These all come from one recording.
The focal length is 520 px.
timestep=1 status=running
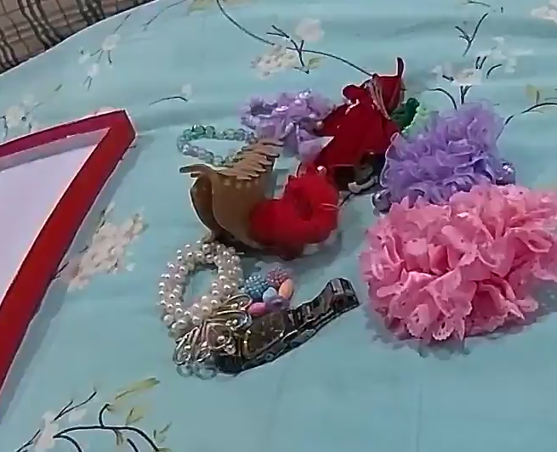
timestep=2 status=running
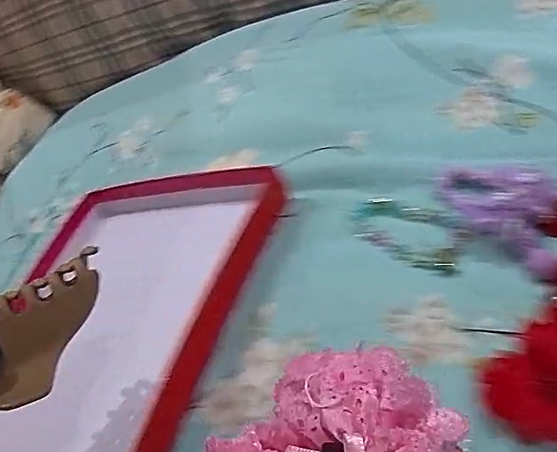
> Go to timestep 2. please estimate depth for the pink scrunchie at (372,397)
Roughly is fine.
Approx. 11 cm
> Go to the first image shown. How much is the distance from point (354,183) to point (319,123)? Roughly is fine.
Approx. 9 cm
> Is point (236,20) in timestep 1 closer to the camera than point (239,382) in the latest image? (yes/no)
No
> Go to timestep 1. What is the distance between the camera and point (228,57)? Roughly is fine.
Approx. 49 cm
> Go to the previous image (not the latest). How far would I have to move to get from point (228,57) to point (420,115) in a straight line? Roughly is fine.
Approx. 22 cm
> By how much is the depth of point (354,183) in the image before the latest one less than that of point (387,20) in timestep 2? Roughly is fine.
10 cm
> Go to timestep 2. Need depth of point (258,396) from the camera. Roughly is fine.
Approx. 26 cm
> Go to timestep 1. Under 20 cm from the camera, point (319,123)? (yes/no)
No
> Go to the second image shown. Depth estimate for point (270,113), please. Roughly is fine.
Approx. 43 cm
